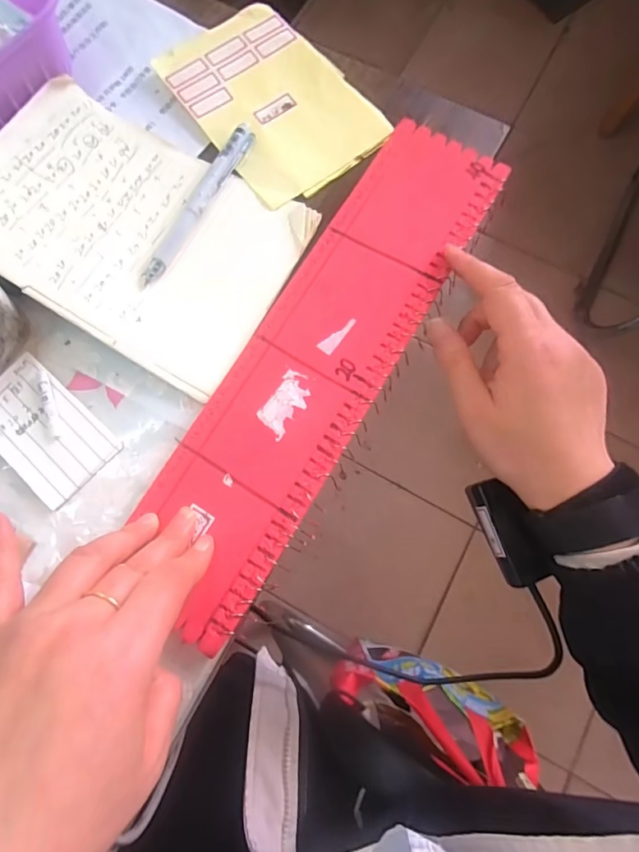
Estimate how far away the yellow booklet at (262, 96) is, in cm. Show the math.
Opposite edges: (215, 25), (342, 175)
Physical size: about 13.9 cm
Size in pixels = sqrt((342 - 215)^2 + (175 - 25)^2) = 197 px
Focal length: about 480 px
Distance from the camera = focal length * physical size / size in pixels = 480 * 13.9 / 197 = 33.9 cm
